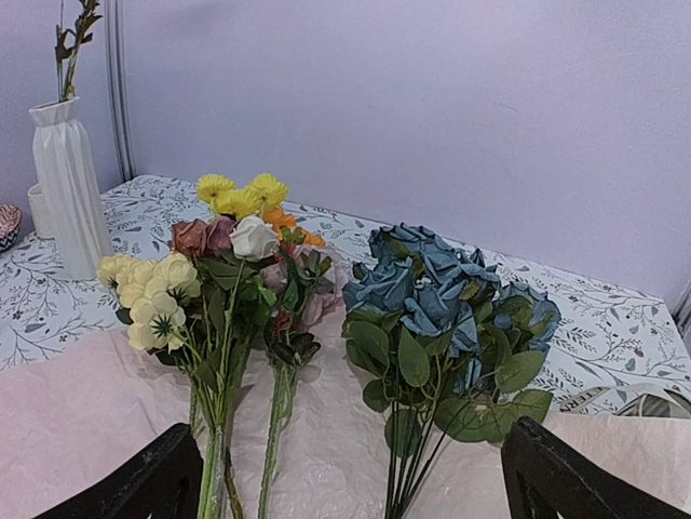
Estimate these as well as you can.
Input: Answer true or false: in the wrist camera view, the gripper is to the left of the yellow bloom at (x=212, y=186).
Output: false
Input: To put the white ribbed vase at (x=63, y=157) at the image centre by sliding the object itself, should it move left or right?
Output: right
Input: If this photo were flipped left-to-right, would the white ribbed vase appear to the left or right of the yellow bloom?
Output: right
